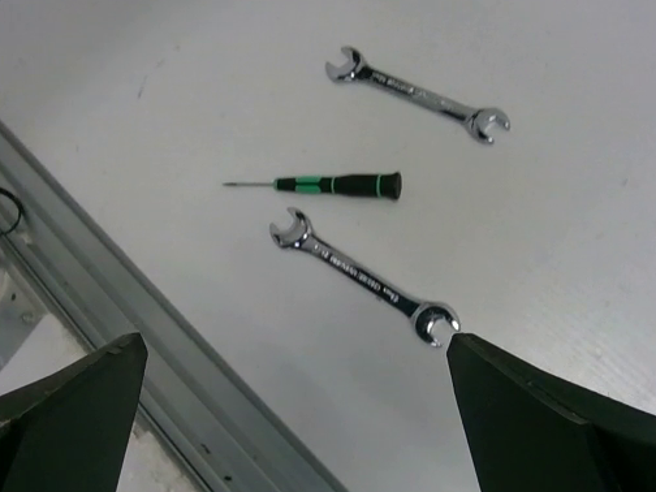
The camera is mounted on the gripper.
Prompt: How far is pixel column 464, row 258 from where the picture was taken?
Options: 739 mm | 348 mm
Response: 348 mm

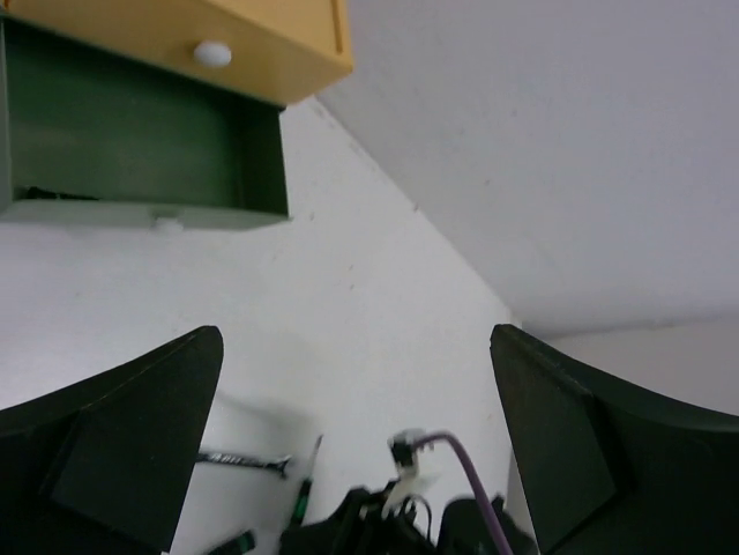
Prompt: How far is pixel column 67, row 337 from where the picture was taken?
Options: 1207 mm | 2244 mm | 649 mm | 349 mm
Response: 349 mm

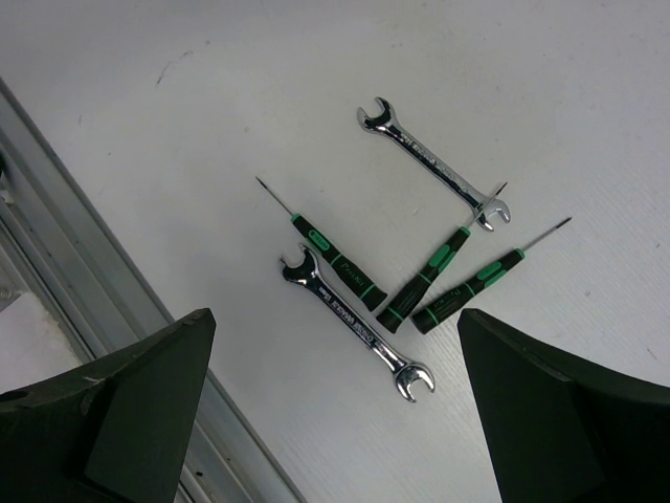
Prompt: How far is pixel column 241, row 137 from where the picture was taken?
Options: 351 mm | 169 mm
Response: 351 mm

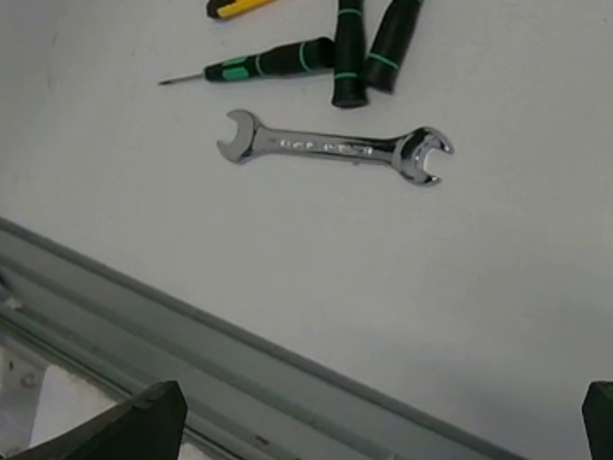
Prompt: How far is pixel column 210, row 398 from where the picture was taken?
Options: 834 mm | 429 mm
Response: 429 mm

